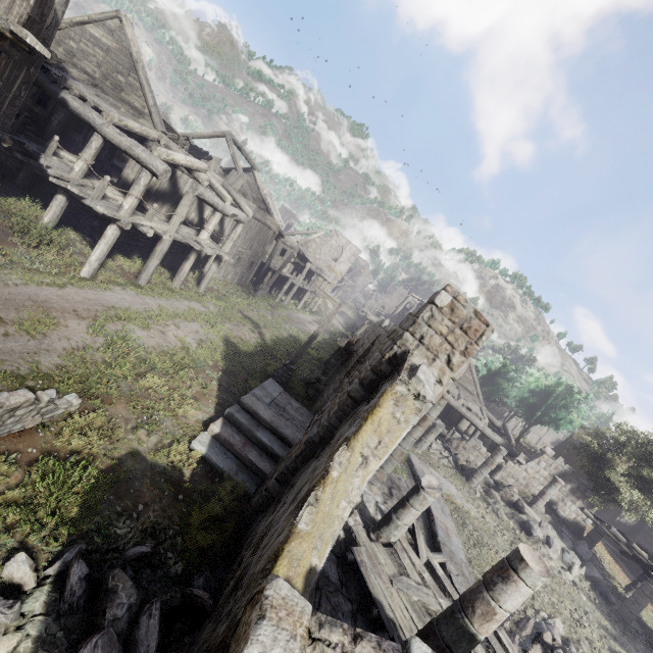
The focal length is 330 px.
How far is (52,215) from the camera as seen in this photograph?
1189cm

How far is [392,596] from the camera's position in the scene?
679 centimetres

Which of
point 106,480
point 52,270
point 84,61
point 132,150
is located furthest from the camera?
point 84,61

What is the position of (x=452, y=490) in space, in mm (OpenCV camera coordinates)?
(6205, 8064, 16078)

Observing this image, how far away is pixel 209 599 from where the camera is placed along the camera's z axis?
17.0 ft

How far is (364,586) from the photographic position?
7043 millimetres

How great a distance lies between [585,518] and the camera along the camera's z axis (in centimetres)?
2052

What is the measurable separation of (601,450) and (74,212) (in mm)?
32491

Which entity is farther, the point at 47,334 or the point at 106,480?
the point at 47,334

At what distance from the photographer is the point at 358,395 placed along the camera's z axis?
677cm

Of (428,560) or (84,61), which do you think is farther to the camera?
(84,61)

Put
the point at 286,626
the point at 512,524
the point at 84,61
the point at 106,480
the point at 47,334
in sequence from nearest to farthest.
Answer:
the point at 286,626 < the point at 106,480 < the point at 47,334 < the point at 84,61 < the point at 512,524

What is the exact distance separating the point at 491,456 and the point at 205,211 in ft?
69.3

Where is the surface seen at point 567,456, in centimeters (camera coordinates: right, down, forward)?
(2501, 1348, 3384)

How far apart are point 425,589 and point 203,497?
552cm

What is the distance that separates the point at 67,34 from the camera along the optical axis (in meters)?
14.4

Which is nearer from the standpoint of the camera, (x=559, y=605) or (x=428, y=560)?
(x=428, y=560)

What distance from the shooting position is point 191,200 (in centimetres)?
1370

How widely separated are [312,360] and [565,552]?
16.7 metres

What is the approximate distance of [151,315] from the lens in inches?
479

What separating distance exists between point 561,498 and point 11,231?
30.6 meters

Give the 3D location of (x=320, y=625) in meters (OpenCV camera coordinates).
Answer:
(-0.04, 2.32, 2.53)

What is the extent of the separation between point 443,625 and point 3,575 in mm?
6260
